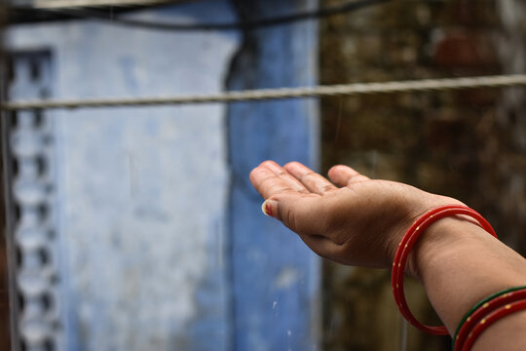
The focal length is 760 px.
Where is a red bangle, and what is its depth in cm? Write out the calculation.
Location: (409, 246)
Edges: (400, 312), (449, 205)
Span in the image = √((449 − 400)² + (312 − 205)²) = 118 px
Actual span ≈ 6.3 cm
Depth = focal length × actual span ÷ span in the image = 760 × 6.3 ÷ 118 = 40.6 cm
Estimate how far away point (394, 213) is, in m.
0.442
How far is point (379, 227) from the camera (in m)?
0.445
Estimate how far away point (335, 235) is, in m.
0.446
